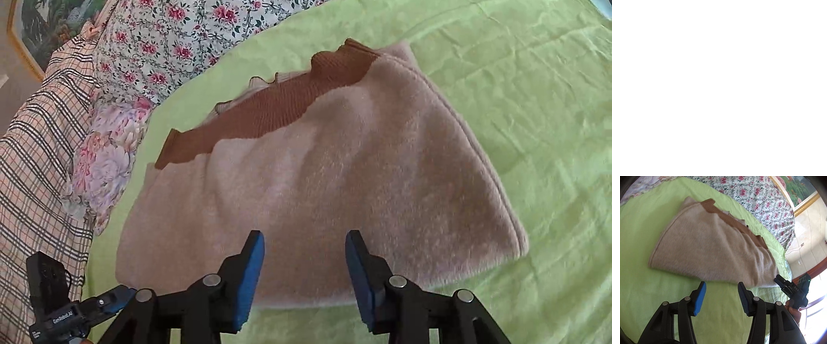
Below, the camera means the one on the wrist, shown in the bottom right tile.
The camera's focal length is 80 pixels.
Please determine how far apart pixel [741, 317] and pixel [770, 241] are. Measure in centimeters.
65.3 cm.
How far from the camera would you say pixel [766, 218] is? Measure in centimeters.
53.3 cm.
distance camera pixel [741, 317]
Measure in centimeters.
15.8 cm.
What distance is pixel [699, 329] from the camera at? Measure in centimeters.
9.8 cm.
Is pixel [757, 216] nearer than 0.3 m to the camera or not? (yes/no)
No.
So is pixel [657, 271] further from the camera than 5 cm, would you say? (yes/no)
Yes.
